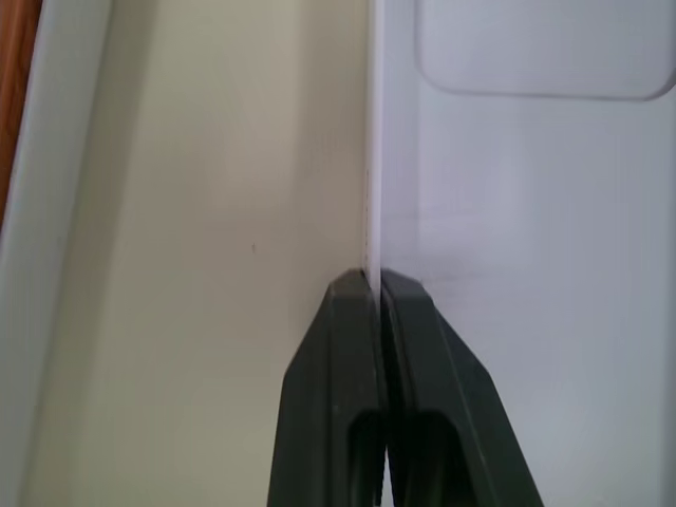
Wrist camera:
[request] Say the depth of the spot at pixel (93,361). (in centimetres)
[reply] 10.4
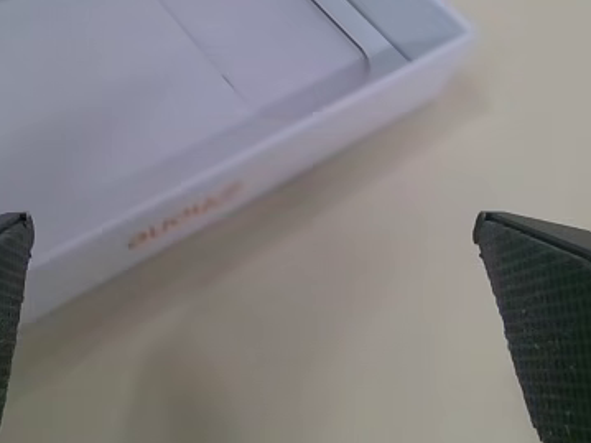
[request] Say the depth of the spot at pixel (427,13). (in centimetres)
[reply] 19.3
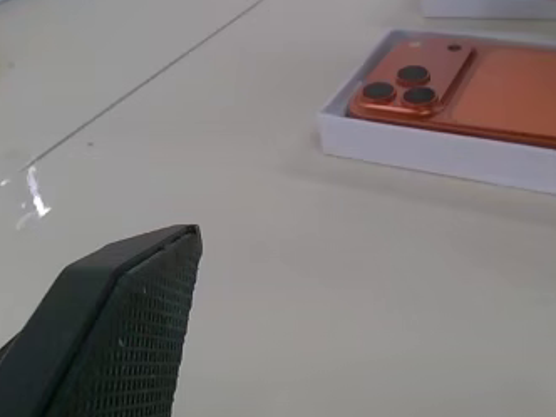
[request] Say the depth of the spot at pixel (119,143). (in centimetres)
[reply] 33.2
